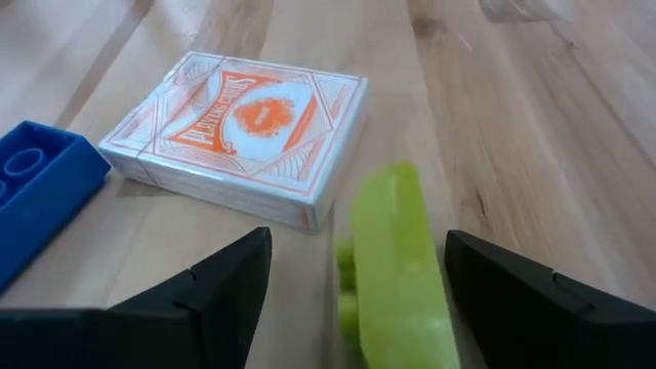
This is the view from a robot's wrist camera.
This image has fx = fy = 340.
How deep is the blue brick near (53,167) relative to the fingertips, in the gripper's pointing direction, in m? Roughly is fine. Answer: 0.02
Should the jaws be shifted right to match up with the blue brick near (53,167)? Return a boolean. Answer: False
